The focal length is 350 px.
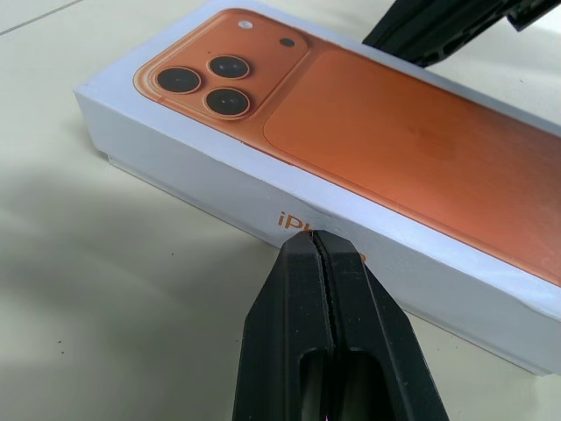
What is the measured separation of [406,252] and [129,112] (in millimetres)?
87

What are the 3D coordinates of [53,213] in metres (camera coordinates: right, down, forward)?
(-0.079, 0.001, 0.119)

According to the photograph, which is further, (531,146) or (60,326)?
(531,146)

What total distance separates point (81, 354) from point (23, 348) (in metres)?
0.016

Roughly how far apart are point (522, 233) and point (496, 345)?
0.037 m

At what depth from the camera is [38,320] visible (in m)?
0.100

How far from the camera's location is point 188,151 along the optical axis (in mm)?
100

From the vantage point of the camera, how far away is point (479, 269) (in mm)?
86

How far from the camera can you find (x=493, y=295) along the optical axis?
0.087 meters

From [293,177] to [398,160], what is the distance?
0.034 meters

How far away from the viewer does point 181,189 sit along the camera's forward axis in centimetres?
12.0

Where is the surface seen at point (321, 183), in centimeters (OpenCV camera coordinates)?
(1.1, -0.8, 9.4)

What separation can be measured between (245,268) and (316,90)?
6.6 centimetres

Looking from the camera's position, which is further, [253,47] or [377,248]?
[253,47]

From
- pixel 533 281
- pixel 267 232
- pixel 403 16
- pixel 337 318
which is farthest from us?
pixel 403 16

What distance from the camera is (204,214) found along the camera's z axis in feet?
0.418

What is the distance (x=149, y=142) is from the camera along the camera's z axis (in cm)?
10.6

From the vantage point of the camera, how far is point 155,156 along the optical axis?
0.364 feet

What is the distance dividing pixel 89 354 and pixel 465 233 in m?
0.109

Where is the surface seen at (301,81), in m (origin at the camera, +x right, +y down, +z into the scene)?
(0.007, -0.046, 0.122)

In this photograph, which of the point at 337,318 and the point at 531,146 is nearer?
the point at 337,318

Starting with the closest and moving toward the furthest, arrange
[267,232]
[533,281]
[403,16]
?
1. [533,281]
2. [267,232]
3. [403,16]

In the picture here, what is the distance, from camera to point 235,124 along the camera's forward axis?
105 millimetres
